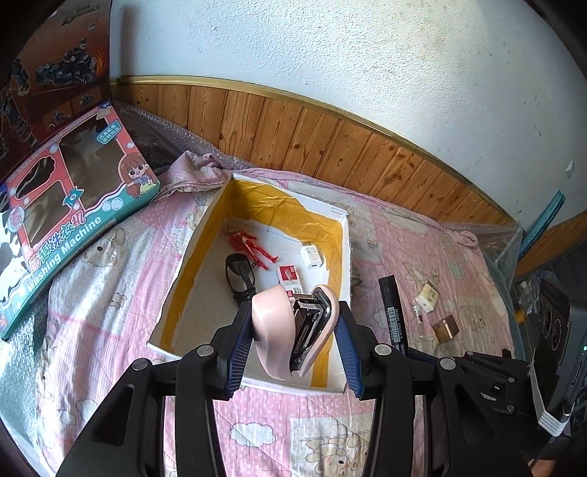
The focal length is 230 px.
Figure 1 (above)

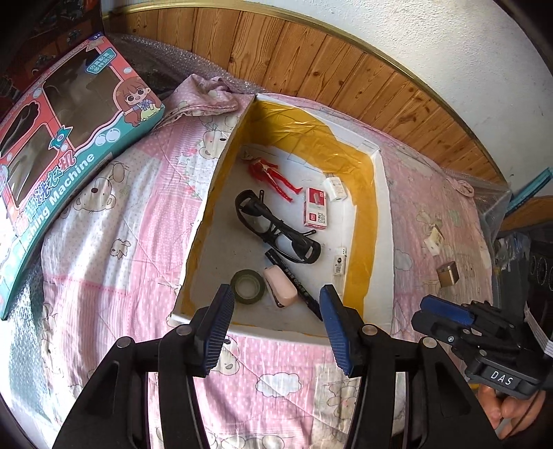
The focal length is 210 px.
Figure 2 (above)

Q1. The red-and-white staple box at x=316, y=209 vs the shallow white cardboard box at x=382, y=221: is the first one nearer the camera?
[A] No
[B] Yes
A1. [A] No

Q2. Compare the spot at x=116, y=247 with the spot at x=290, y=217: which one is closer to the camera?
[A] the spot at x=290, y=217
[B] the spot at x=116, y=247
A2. [B] the spot at x=116, y=247

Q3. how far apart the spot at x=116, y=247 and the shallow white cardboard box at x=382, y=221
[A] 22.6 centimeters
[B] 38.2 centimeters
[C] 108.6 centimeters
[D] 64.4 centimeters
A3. [B] 38.2 centimeters

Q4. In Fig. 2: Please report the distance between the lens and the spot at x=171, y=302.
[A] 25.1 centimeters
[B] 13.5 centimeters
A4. [A] 25.1 centimeters

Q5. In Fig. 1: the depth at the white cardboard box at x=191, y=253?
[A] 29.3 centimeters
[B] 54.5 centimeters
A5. [A] 29.3 centimeters

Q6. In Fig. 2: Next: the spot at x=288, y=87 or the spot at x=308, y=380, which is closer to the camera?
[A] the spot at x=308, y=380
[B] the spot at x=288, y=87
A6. [A] the spot at x=308, y=380

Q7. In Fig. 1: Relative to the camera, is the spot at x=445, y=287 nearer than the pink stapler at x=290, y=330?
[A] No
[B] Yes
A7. [A] No

